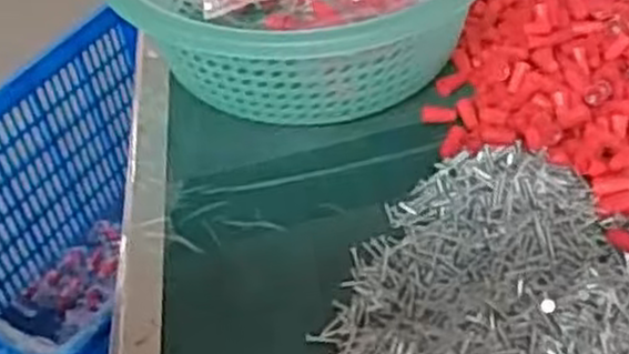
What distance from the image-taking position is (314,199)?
54.2 cm

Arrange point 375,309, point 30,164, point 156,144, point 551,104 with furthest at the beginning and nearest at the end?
point 30,164 > point 156,144 > point 551,104 > point 375,309

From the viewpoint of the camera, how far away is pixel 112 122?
5.367 feet

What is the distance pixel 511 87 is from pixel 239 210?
0.194m

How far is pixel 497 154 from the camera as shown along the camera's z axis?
0.502 metres

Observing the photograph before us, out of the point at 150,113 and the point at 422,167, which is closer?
the point at 422,167

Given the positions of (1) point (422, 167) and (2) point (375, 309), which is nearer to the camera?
(2) point (375, 309)

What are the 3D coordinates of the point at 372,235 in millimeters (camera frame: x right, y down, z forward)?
(34, 34, 516)

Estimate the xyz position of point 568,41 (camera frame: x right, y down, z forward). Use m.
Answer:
(0.177, -0.094, 0.595)

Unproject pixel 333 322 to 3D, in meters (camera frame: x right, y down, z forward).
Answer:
(0.010, 0.077, 0.473)

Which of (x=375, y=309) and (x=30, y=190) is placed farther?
(x=30, y=190)

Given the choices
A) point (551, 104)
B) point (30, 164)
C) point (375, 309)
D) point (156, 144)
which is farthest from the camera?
point (30, 164)

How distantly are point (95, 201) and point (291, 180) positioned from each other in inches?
45.57

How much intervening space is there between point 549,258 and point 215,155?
0.749 ft

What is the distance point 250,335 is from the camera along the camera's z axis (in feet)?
1.578

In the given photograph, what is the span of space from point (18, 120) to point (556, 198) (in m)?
1.138

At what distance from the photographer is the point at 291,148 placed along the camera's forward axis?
1.895 ft

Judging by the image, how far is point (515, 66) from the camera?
572 mm

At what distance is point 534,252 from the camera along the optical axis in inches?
18.39

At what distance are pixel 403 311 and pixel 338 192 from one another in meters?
0.098

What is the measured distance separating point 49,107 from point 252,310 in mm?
1079

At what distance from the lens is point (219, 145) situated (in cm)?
58.5

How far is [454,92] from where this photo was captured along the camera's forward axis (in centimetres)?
59.8
